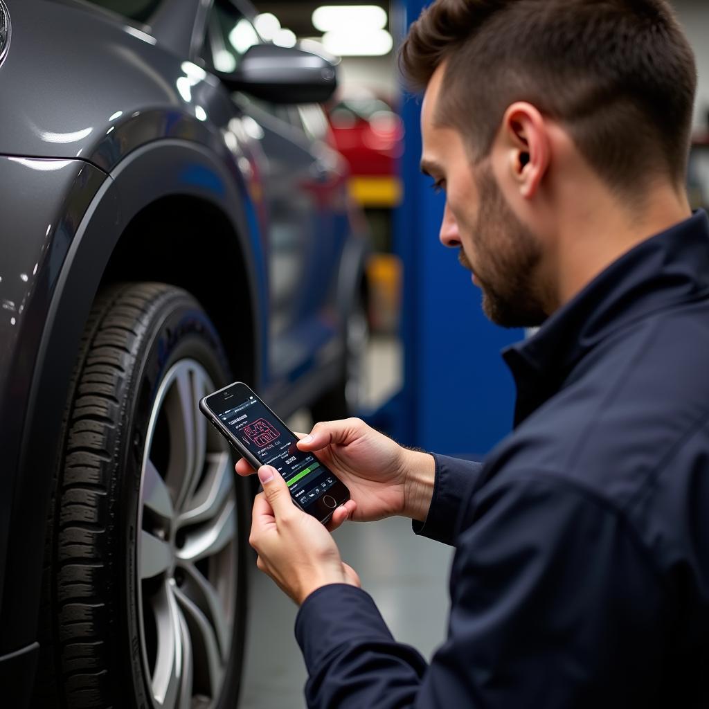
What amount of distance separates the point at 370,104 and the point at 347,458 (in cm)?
762

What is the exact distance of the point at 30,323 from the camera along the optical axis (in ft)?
3.03

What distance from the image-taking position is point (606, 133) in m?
0.73

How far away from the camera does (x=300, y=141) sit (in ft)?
8.21

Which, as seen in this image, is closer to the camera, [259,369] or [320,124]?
[259,369]

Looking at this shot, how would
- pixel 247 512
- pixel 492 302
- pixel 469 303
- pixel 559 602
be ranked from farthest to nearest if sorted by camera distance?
1. pixel 469 303
2. pixel 247 512
3. pixel 492 302
4. pixel 559 602

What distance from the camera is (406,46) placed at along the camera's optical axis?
95cm

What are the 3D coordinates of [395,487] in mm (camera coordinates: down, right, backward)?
(169, 52, -1147)

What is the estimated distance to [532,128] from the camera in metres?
0.75

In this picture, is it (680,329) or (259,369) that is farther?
(259,369)

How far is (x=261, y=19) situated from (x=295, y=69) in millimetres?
1631

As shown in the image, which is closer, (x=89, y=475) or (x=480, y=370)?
(x=89, y=475)

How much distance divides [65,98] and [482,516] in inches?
27.4

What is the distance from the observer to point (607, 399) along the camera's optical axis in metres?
0.64

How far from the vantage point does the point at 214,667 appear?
1.31m

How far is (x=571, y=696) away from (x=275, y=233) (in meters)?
1.48

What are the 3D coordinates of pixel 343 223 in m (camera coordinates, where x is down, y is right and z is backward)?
(-0.43, -0.04, -3.00)

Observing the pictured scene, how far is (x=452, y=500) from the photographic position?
113 cm

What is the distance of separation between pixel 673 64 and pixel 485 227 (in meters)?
0.21

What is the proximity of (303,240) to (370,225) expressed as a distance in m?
6.25

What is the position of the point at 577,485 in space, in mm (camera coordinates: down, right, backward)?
(86, 147, -595)

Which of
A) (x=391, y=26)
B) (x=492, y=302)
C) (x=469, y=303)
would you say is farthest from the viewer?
(x=391, y=26)

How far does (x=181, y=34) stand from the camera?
1.63m
